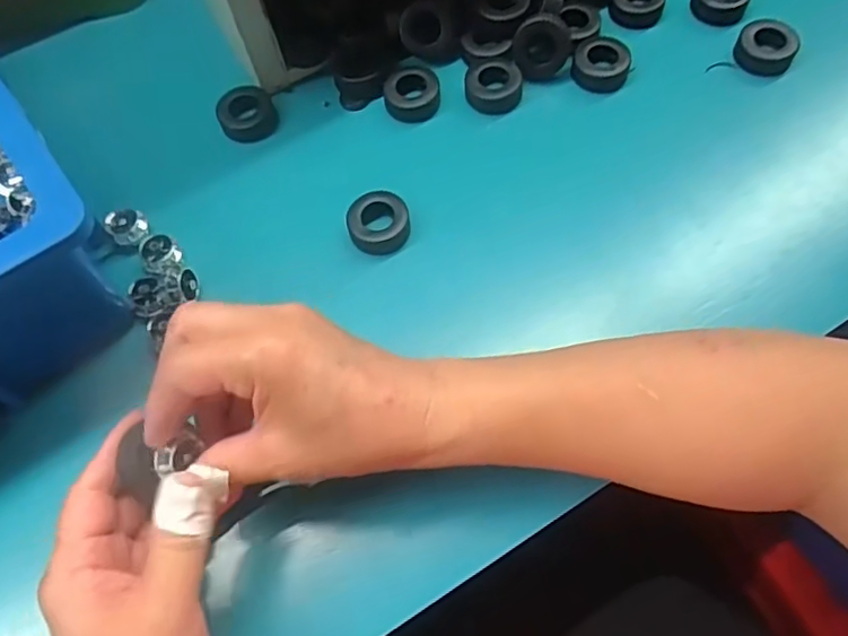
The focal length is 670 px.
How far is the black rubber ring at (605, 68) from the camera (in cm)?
45.9
